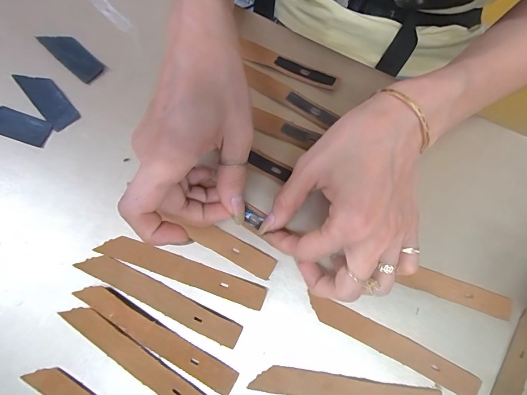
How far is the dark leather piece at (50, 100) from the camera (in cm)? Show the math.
Edges: (16, 74), (61, 130)
Actual size ≈ 5.9 cm
Size in the image = √((61 - 16)² + (130 - 74)²) = 72 px
Focal length ≈ 330 px
Distance from the camera = focal length × actual size / size in the image = 330 × 5.9 / 72 = 27.0 cm
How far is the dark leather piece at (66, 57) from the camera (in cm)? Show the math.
Edges: (38, 36), (91, 82)
Actual size ≈ 6.0 cm
Size in the image = √((91 - 38)² + (82 - 36)²) = 70 px
Distance from the camera = focal length × actual size / size in the image = 330 × 6.0 / 70 = 28.3 cm
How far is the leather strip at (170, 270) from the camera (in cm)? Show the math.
Edges: (105, 242), (263, 300)
Actual size ≈ 12.1 cm
Size in the image = √((263 - 105)² + (300 - 242)²) = 168 px
Distance from the camera = focal length × actual size / size in the image = 330 × 12.1 / 168 = 23.8 cm
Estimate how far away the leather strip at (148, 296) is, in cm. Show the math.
Edges: (88, 259), (238, 339)
Actual size ≈ 11.9 cm
Size in the image = √((238 - 88)² + (339 - 259)²) = 170 px
Distance from the camera = focal length × actual size / size in the image = 330 × 11.9 / 170 = 23.1 cm
